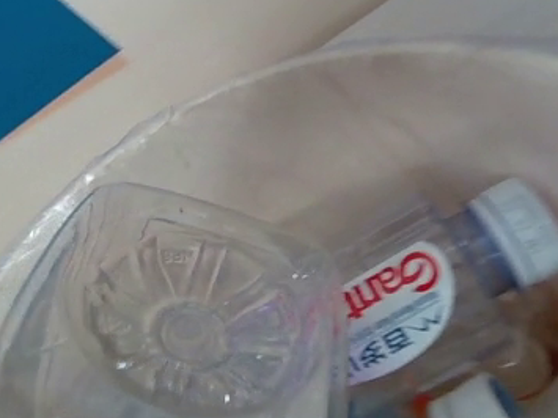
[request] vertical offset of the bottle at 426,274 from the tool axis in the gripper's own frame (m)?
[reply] The up/down offset of the bottle at 426,274 from the tool axis, in the end effector's frame, is 0.050 m down.
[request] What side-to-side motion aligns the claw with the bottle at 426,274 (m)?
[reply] For the bottle at 426,274: 0.043 m to the right.
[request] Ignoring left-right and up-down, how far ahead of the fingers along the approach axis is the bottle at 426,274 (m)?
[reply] 0.073 m forward.
